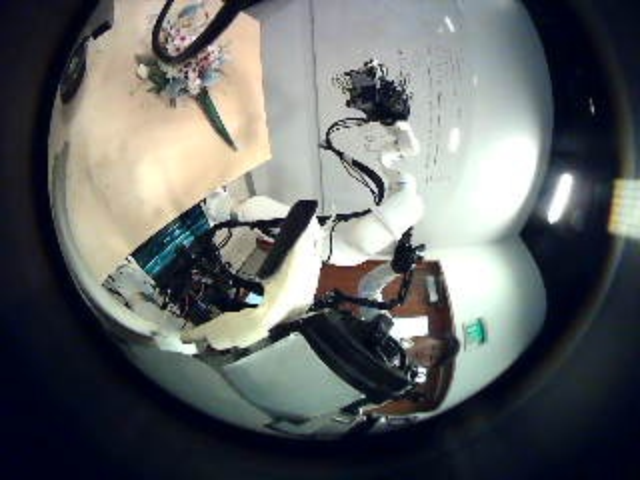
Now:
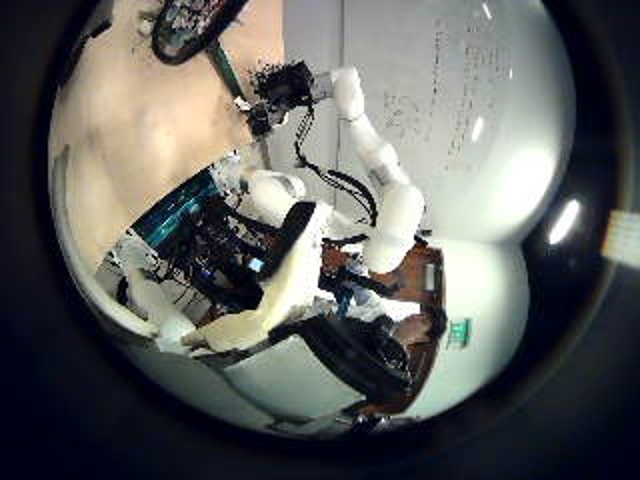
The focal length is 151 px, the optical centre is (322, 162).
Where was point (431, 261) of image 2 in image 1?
[430, 273]
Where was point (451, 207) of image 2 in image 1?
[439, 218]
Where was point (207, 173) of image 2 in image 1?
[199, 208]
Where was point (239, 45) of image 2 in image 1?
[224, 92]
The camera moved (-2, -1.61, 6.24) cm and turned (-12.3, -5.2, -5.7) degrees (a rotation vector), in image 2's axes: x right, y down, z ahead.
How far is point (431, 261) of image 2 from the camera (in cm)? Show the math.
In image 1: (430, 273)
Lens distortion: too large to triangulate
Estimated depth ≈ 112.7 cm
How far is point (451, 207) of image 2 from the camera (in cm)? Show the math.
In image 1: (439, 218)
Lens distortion: too large to triangulate
Estimated depth ≈ 108.3 cm
